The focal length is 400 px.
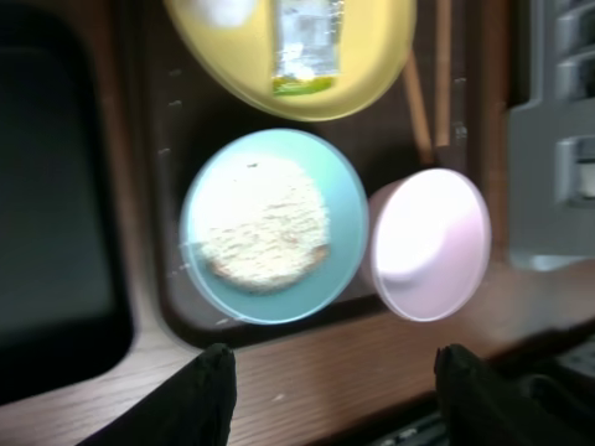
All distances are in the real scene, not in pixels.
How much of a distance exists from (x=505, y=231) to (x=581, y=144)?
0.368 ft

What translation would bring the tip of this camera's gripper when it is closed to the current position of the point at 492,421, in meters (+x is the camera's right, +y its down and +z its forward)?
(0.022, -0.003, -0.036)

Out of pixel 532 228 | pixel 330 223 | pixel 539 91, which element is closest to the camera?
pixel 330 223

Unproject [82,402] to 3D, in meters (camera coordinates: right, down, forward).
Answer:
(-0.129, 0.108, 0.253)

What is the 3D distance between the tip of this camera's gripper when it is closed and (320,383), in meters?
0.250

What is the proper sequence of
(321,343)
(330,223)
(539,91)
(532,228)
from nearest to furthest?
(330,223), (321,343), (539,91), (532,228)

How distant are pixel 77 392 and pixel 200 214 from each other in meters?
0.128

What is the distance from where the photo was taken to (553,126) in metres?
0.352

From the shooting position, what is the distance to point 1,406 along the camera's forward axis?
23.7 centimetres

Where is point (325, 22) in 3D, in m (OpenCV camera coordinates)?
(0.019, -0.136, 0.273)

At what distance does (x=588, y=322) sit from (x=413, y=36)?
1.463 ft

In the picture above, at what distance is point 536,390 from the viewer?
0.414m

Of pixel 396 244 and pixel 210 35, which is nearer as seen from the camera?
pixel 210 35

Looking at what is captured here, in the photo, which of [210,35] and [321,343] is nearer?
[210,35]

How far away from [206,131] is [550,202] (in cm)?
32.2

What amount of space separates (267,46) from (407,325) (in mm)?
259

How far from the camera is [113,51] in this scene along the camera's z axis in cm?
24.2

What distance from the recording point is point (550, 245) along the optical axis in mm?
374

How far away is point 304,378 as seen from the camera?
1.046 feet

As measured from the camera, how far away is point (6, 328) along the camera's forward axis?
0.234 metres

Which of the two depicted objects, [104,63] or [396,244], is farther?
[396,244]

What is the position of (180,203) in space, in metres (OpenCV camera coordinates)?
(-0.074, -0.012, 0.266)

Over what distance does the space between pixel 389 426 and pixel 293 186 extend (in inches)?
9.23

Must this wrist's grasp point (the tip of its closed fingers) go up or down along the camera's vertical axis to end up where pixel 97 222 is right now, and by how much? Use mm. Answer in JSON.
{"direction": "up", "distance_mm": 34}

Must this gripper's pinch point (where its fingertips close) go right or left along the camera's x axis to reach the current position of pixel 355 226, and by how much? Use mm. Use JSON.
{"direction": "right", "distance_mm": 34}

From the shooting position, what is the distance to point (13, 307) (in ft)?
0.768

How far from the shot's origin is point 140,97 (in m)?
0.250
